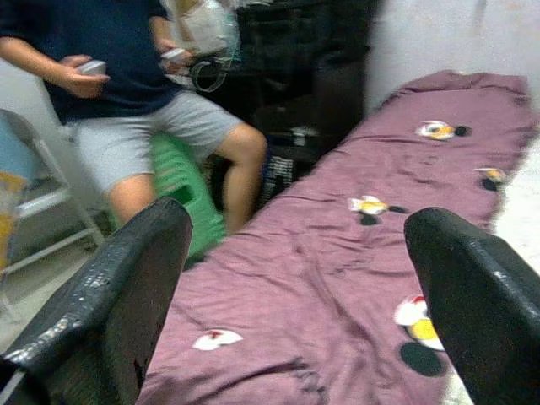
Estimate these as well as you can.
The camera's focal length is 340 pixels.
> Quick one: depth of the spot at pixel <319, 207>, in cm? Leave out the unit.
80.5
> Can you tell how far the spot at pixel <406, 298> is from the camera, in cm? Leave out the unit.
53.6
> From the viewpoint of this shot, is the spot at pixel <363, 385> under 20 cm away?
No
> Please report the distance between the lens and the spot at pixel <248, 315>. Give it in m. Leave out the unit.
0.549
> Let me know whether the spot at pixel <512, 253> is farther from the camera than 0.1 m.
No
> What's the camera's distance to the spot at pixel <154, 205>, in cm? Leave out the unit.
9.3
